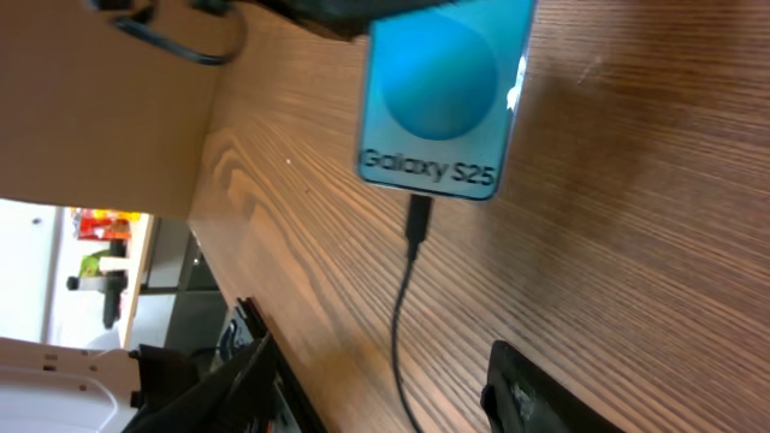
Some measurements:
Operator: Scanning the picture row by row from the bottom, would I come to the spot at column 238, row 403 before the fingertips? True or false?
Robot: true
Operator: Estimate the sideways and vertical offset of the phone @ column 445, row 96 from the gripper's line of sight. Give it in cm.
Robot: right: 2.8 cm and up: 4.7 cm
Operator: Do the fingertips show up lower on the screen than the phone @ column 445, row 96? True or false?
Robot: true
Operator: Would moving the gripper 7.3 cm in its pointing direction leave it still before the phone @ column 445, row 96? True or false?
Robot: true
